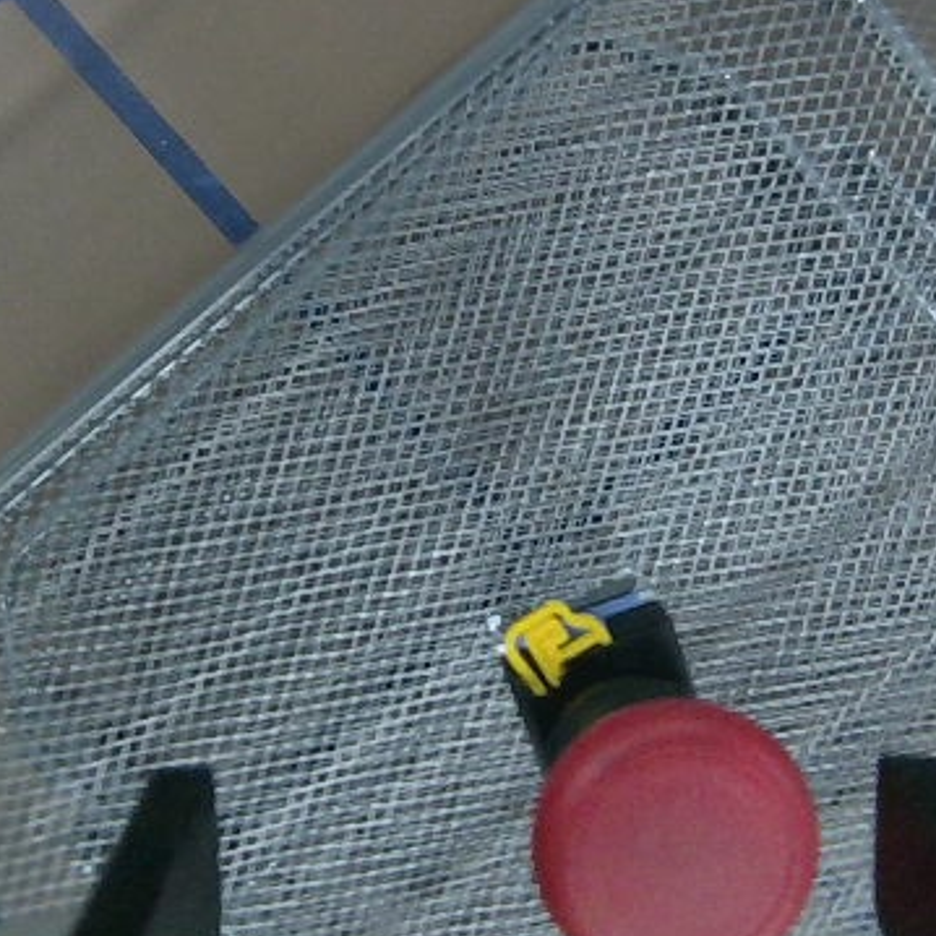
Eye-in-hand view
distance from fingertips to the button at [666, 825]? 0.024 meters
